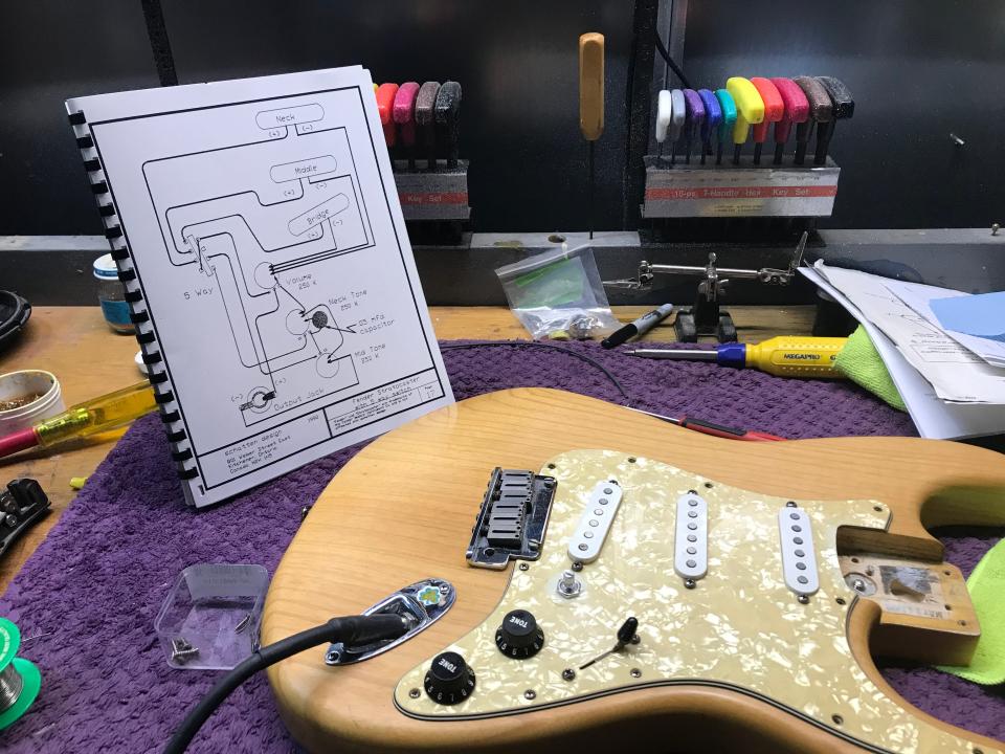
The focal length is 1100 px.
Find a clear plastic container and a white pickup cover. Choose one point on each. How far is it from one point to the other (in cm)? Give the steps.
Clear plastic container: pixel (213, 616), depth ≈ 72.5 cm
White pickup cover: pixel (691, 537), depth ≈ 69.2 cm
Offset in the image plane ≈ 31.6 cm
Depth offset = 72.5 - 69.2 = 3.3 cm
Straight-line distance = √(offset in the image plane² + depth offset²) = √(31.6² + 3.3²) = 31.8 cm
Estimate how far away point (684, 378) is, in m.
0.921
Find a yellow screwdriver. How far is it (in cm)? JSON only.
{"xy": [767, 356], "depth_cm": 92.6}
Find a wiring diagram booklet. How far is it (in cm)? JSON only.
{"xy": [268, 268], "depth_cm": 78.0}
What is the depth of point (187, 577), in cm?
73.4
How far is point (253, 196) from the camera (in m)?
0.769
